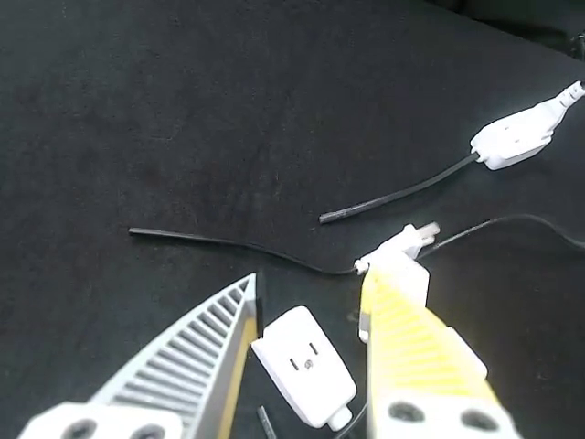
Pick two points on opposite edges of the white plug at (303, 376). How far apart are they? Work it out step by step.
True size ≈ 3.1 cm
Edges: (280, 392), (337, 354)
Apparent size = √((337 − 280)² + (392 − 354)²) = 69 px
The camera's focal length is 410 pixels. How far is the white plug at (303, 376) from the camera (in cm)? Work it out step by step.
Depth = focal length × true size ÷ apparent size = 410 × 3.1 ÷ 69 = 18.4 cm
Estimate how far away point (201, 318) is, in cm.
10.7
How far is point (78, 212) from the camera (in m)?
0.223
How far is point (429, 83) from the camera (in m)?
0.322
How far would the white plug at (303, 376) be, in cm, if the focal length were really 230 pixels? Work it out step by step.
Depth = focal length × true size ÷ apparent size = 230 × 3.1 ÷ 69 = 10.3 cm
